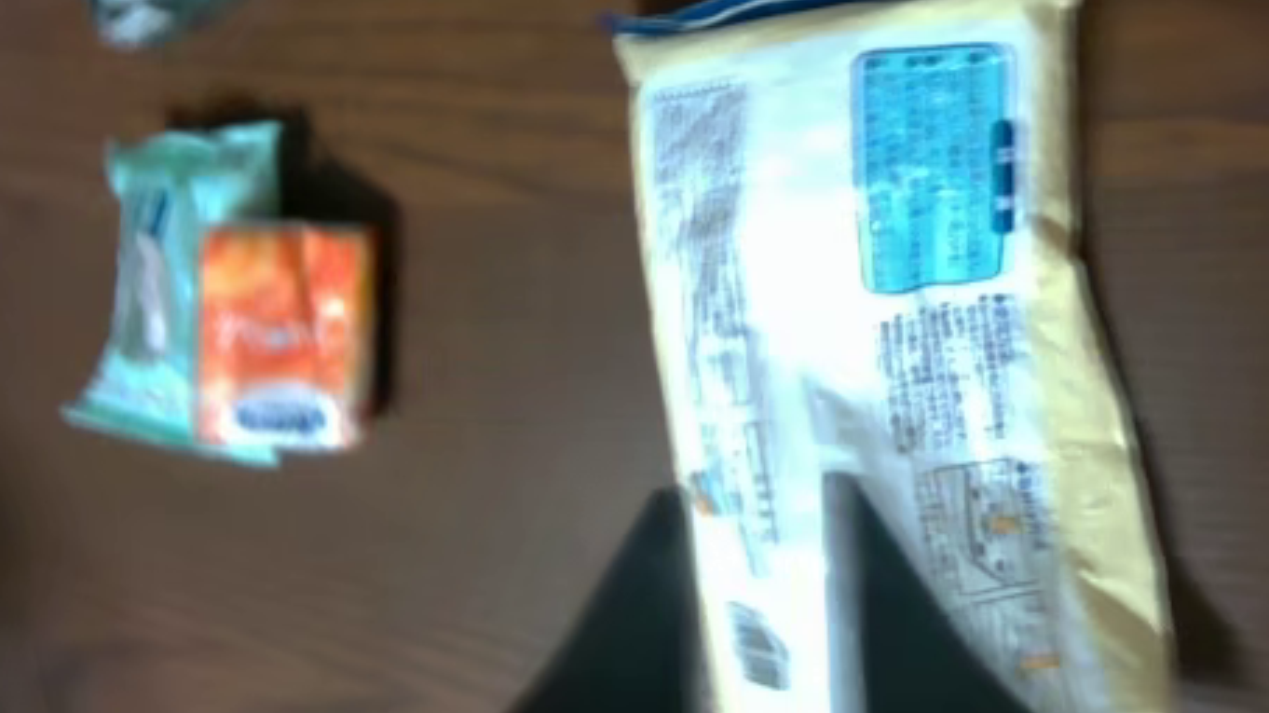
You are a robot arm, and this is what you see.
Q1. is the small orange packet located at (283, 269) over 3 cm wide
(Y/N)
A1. Y

